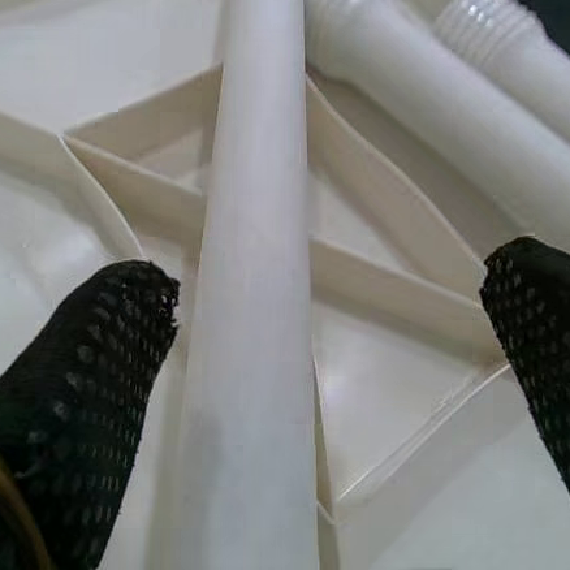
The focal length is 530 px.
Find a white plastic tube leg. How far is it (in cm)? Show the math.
Location: (367, 42)
Endpoints: (477, 187), (535, 118)
Size in pixels = √((535 − 477)² + (187 − 118)²) = 90 px
True size ≈ 3.0 cm
Depth = focal length × true size ÷ size in pixels = 530 × 3.0 ÷ 90 = 17.7 cm
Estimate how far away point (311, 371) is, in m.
0.12
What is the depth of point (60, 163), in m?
0.18
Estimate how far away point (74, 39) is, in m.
0.21
